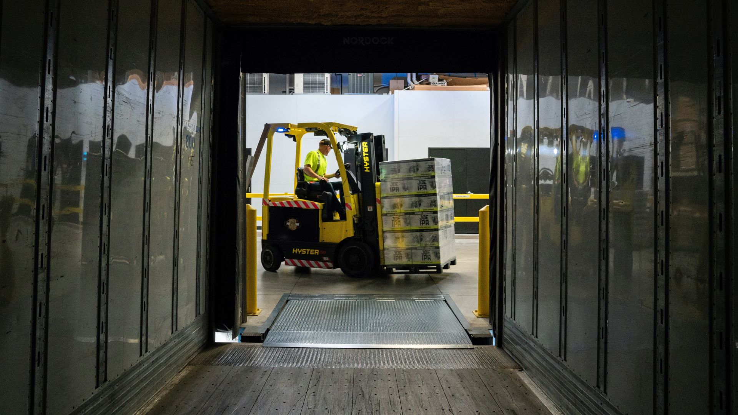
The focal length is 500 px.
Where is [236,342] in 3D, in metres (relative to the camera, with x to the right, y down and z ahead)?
(-1.35, 1.38, 5.12)

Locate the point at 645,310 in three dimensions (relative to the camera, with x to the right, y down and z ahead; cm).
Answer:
(133, 50, 241)

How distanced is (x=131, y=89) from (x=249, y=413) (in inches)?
89.3

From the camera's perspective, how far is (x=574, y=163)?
324 cm

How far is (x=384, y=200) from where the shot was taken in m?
8.42

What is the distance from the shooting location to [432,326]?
18.5 ft

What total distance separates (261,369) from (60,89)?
9.13 ft

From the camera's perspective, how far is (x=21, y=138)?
215cm

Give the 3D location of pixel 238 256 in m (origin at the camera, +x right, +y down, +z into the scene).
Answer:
(-1.36, 0.51, 5.23)

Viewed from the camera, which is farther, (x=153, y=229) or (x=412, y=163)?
(x=412, y=163)

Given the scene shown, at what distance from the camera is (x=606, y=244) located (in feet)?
9.23

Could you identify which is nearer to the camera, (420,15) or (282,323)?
(420,15)

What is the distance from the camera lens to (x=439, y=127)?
14.8m

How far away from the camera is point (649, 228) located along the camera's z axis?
7.80ft

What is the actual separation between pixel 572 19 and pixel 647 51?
3.45 ft

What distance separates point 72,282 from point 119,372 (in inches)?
33.4

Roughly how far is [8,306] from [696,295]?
2.83 metres

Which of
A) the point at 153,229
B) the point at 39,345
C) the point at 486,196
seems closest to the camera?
the point at 39,345

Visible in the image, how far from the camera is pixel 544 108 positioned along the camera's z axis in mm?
3830

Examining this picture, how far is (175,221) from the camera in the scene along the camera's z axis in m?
4.03

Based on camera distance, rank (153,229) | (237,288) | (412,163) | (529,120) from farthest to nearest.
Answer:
(412,163) → (237,288) → (529,120) → (153,229)

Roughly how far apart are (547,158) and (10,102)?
327 cm

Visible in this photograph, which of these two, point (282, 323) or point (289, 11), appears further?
point (282, 323)
